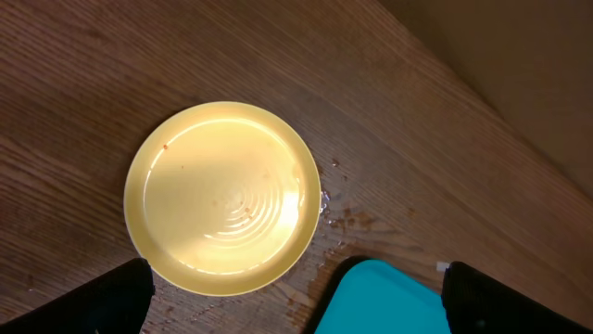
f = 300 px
Question: Please report how much more distance separates the camera from pixel (x=392, y=213) than from pixel (x=167, y=99). A rough figure will do. Tell me briefly.
Answer: Taking pixel (x=167, y=99) as the reference, pixel (x=392, y=213) is farther away by 92 mm.

Question: Taking depth into account, what's the distance between pixel (x=162, y=184) and pixel (x=167, y=99)? A rough figure will do. Tell me briefly.
Answer: The direct distance between pixel (x=162, y=184) and pixel (x=167, y=99) works out to 86 mm.

Question: Distance of pixel (x=274, y=115) relative to pixel (x=244, y=277)? A rough figure will do. Tell me briefly.
Answer: Straight-line distance, pixel (x=244, y=277) to pixel (x=274, y=115): 168 mm.

Question: Quick check: how far is pixel (x=338, y=194) from pixel (x=435, y=290)? A rough figure will do. Tell me briefly.
Answer: The actual distance between pixel (x=338, y=194) and pixel (x=435, y=290) is close to 202 mm.

Question: Depth check: is pixel (x=435, y=290) in front of pixel (x=274, y=115) from the camera's point of view?
Answer: Nope

